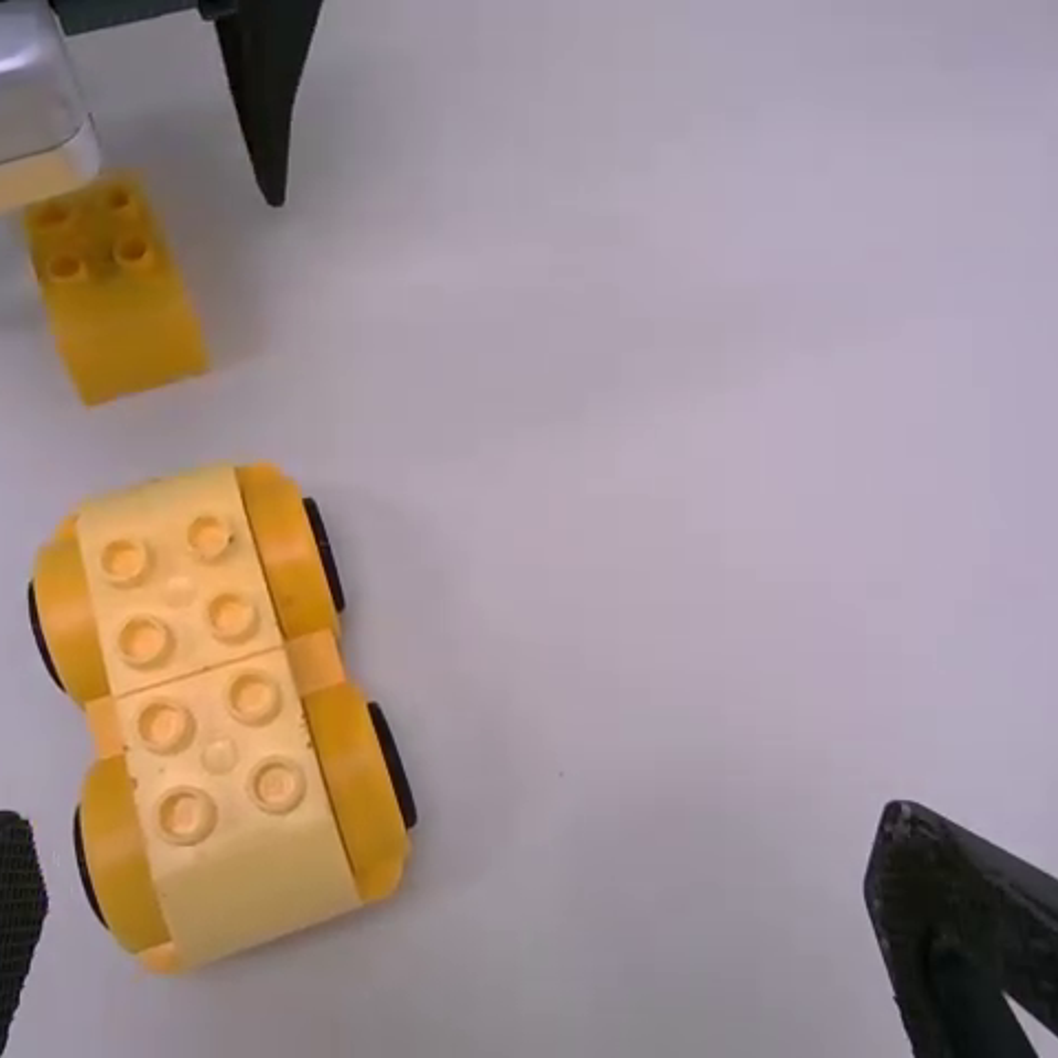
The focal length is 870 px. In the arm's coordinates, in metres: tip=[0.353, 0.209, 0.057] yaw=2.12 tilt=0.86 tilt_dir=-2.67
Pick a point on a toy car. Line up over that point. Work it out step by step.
Toy car: pixel (258, 834)
Where the gripper would land: (416, 880)
Offset right in the image ≈ -0.028 m
Offset up in the image ≈ 0.006 m
Image right, in the arm's axes = (cos(yaw), sin(yaw)) = (cos(2.12), sin(2.12)) = (-0.522, 0.853)
Image up, in the arm's axes = (-sin(yaw), cos(yaw)) = (-0.853, -0.522)
Move = offset right · image right + offset up · image up = -0.028 · (-0.522, 0.853) + 0.006 · (-0.853, -0.522) = (0.009, -0.027) m
Goal = tip + move = (0.353, 0.209) + (0.009, -0.027) = (0.362, 0.182) m
Length of the move = √(0.009² + (-0.027)²) = 0.028 m
Lined up before the move (within 0.02 m)? 0.028 ≥ 0.02, so no
